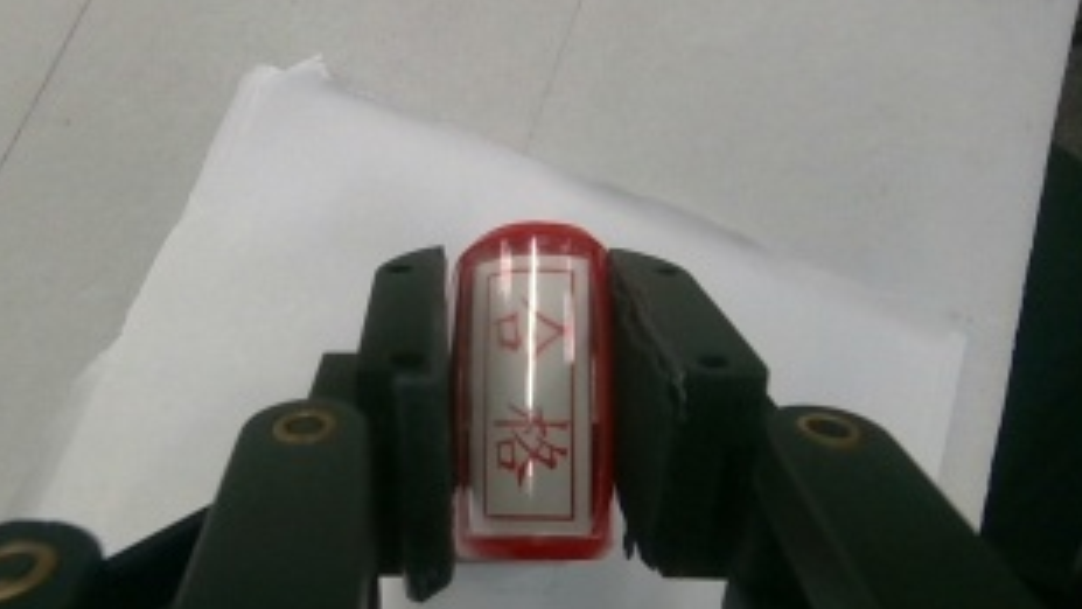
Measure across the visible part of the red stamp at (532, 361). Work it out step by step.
Real size ≈ 4.7 cm
Edges: (532, 222), (532, 558)
Size in the image = 558 - 222 = 336 px
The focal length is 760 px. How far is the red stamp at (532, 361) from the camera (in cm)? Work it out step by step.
Depth = focal length × real size / size in the image = 760 × 4.7 / 336 = 10.6 cm
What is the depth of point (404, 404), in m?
0.08
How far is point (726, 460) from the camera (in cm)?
8.5
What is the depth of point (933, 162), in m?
0.16
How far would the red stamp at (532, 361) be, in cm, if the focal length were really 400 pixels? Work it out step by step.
Depth = focal length × real size / size in the image = 400 × 4.7 / 336 = 5.6 cm
